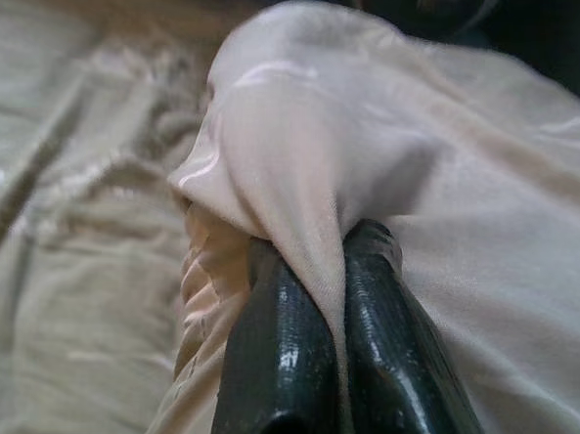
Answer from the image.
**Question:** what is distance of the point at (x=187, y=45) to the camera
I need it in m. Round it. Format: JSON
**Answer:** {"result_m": 0.49}

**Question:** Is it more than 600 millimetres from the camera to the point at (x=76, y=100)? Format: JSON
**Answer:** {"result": false}

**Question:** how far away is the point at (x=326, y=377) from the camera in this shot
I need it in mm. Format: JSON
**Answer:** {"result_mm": 55}

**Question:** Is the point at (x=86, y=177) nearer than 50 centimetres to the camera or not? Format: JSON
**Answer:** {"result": true}

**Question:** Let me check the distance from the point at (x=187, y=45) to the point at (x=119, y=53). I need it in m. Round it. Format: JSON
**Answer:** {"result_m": 0.08}

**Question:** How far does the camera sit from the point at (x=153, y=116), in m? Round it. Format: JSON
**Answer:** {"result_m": 0.41}

